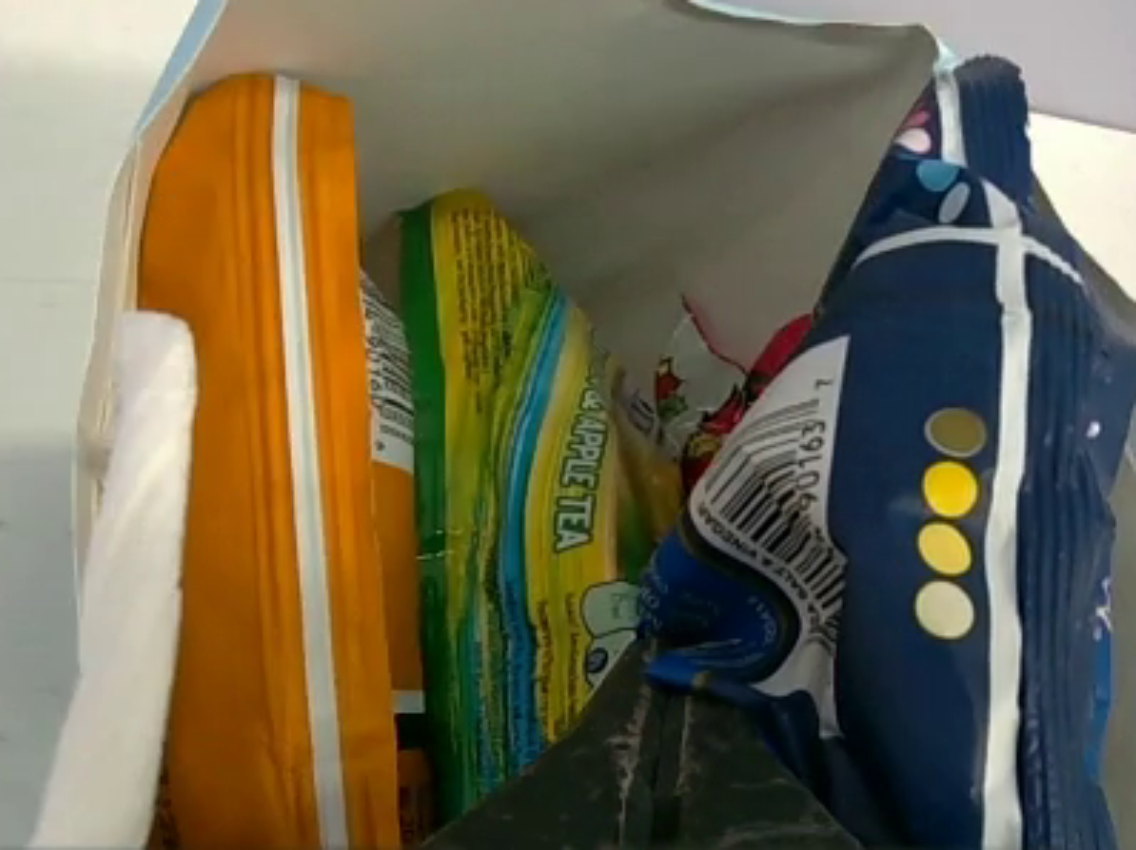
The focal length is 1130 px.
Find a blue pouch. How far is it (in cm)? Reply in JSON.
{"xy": [886, 563], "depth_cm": 11.1}
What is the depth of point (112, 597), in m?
0.12
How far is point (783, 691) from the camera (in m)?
0.12
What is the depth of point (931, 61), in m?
0.18
